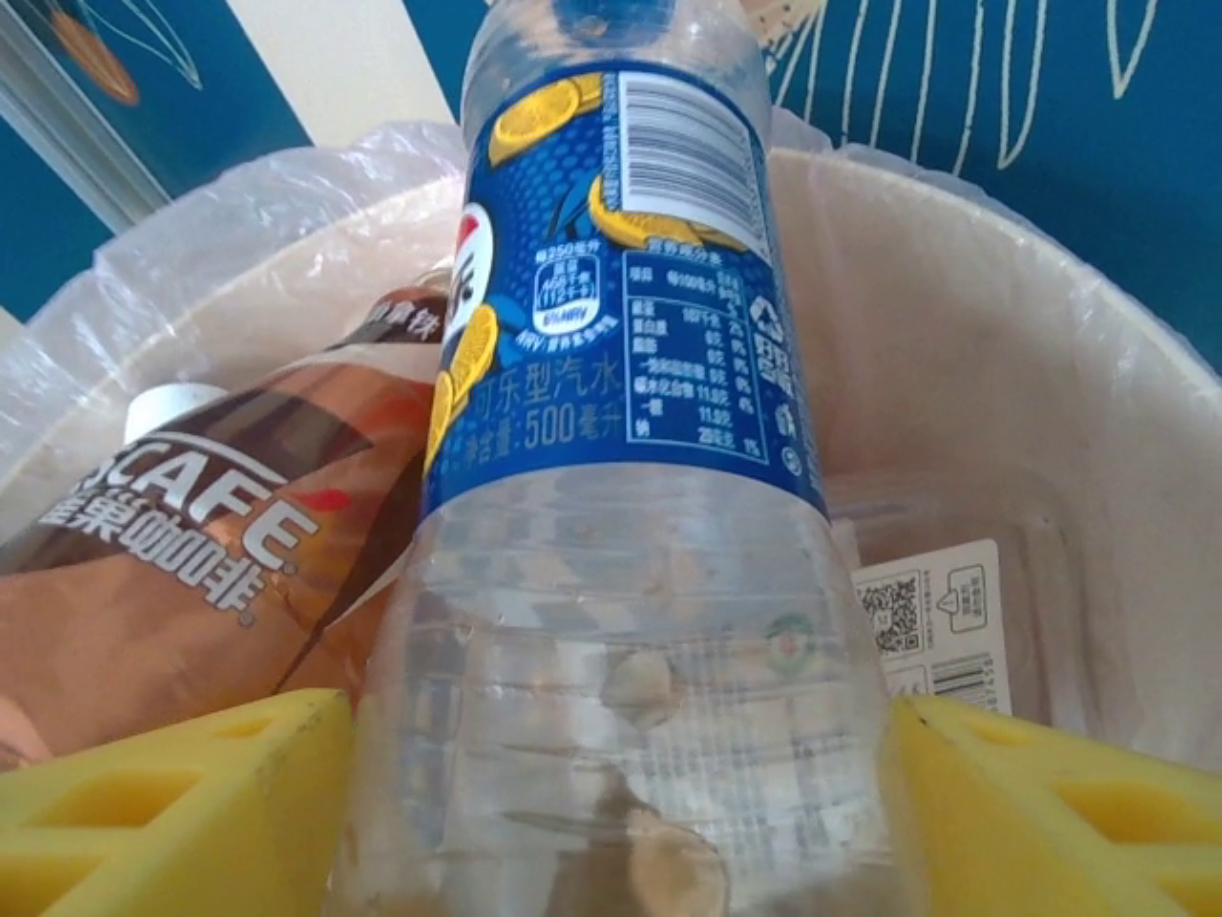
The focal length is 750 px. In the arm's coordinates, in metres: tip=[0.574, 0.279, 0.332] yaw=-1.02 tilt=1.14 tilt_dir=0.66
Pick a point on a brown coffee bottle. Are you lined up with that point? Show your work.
Brown coffee bottle: pixel (174, 556)
Going straight down, the gripper lands at: (618, 726)
Error right in the picture ≈ -0.057 m
Error up in the picture ≈ 0.020 m
Picture right, in the arm's axes = (cos(yaw), sin(yaw)) = (cos(-1.02), sin(-1.02)) = (0.523, -0.852)
Picture up, in the arm's axes = (-sin(yaw), cos(yaw)) = (0.852, 0.523)
Move = error right × picture right + error up × picture up = -0.057 × (0.523, -0.852) + 0.020 × (0.852, 0.523) = (-0.013, 0.059) m
Target = tip + move = (0.574, 0.279) + (-0.013, 0.059) = (0.561, 0.338) m
Distance to move = √((-0.013)² + 0.059²) = 0.060 m
Lined up (within 0.02 m)? 0.060 ≥ 0.02, so no
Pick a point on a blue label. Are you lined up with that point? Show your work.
Blue label: pixel (611, 285)
Going straight down, the gripper lands at: (618, 726)
Error right in the picture ≈ 0.007 m
Error up in the picture ≈ 0.045 m
Picture right, in the arm's axes = (cos(yaw), sin(yaw)) = (cos(-1.02), sin(-1.02)) = (0.523, -0.852)
Picture up, in the arm's axes = (-sin(yaw), cos(yaw)) = (0.852, 0.523)
Move = error right × picture right + error up × picture up = 0.007 × (0.523, -0.852) + 0.045 × (0.852, 0.523) = (0.042, 0.018) m
Target = tip + move = (0.574, 0.279) + (0.042, 0.018) = (0.616, 0.297) m
Distance to move = √(0.042² + 0.018²) = 0.046 m
Lined up (within 0.02 m)? 0.046 ≥ 0.02, so no
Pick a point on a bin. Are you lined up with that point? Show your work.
Bin: pixel (993, 384)
Going straight down, the gripper lands at: (618, 726)
Error right in the picture ≈ 0.074 m
Error up in the picture ≈ 0.082 m
Picture right, in the arm's axes = (cos(yaw), sin(yaw)) = (cos(-1.02), sin(-1.02)) = (0.523, -0.852)
Picture up, in the arm's axes = (-sin(yaw), cos(yaw)) = (0.852, 0.523)
Move = error right × picture right + error up × picture up = 0.074 × (0.523, -0.852) + 0.082 × (0.852, 0.523) = (0.109, -0.020) m
Target = tip + move = (0.574, 0.279) + (0.109, -0.020) = (0.683, 0.259) m
Distance to move = √(0.109² + (-0.020)²) = 0.111 m
Lined up (within 0.02 m)? 0.111 ≥ 0.02, so no
